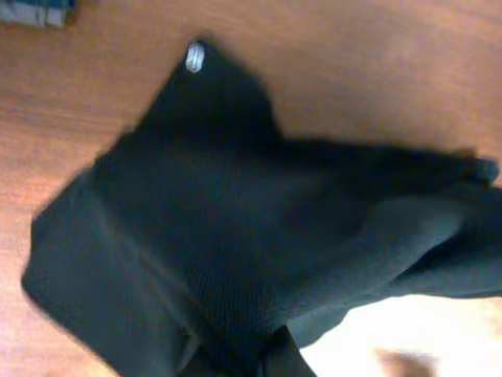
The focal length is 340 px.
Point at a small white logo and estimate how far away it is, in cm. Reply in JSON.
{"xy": [195, 51], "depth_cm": 43.9}
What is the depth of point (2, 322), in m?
0.36
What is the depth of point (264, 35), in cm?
46.8
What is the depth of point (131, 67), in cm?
41.5
